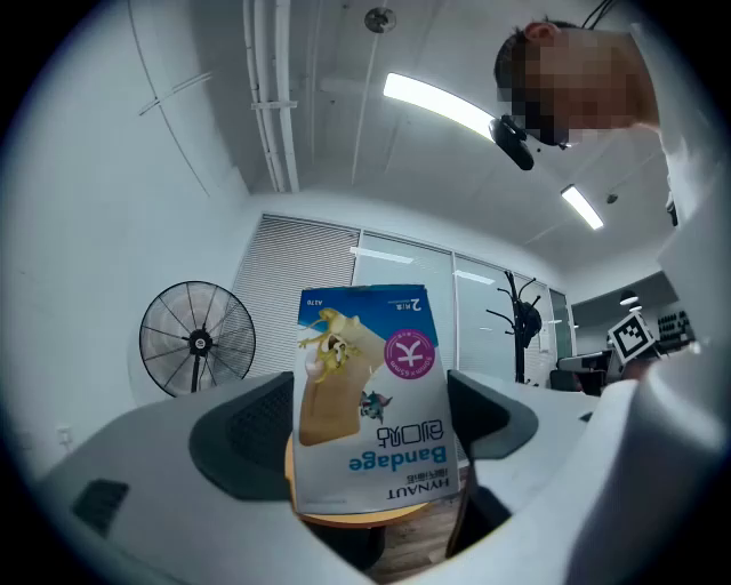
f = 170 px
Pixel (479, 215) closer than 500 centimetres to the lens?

Yes

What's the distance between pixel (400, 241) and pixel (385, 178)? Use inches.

34.7 inches

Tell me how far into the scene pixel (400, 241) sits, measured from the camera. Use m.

1.804 metres

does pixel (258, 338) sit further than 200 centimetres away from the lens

No

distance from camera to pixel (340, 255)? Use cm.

162.2 centimetres

